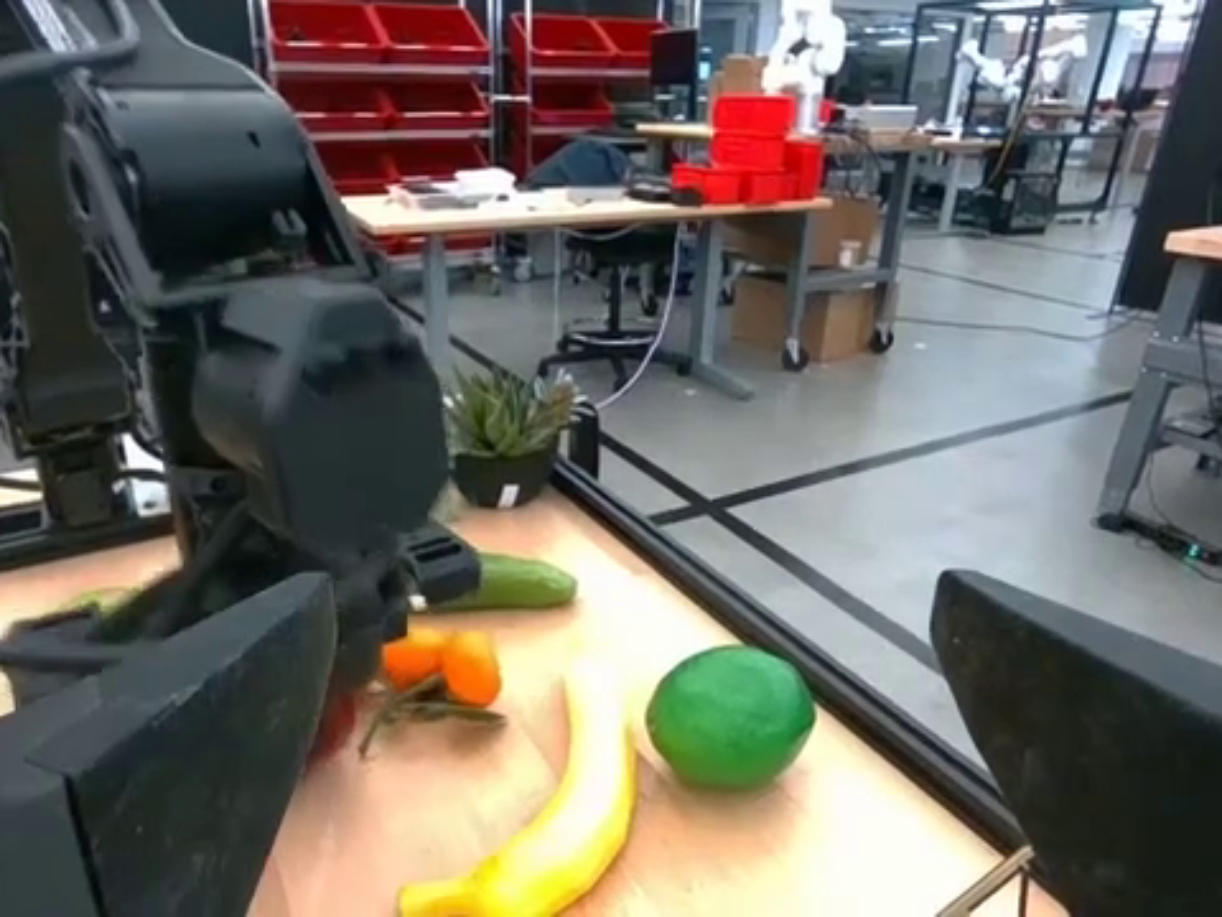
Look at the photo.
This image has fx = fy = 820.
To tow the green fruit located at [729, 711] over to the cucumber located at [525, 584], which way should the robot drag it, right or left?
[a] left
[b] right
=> [a]
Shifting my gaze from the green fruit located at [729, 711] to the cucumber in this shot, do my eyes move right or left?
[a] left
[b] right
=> [a]
